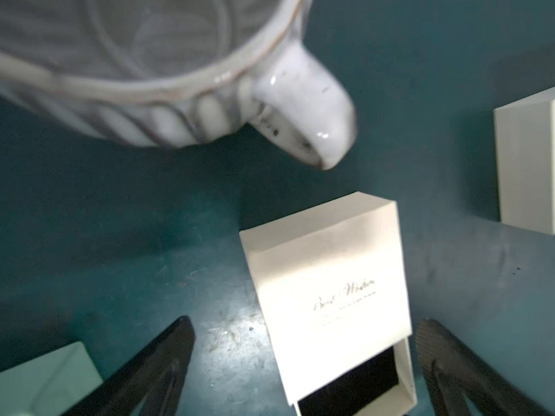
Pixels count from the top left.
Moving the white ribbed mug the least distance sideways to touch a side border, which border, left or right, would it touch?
left
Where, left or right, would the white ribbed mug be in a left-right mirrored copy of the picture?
right
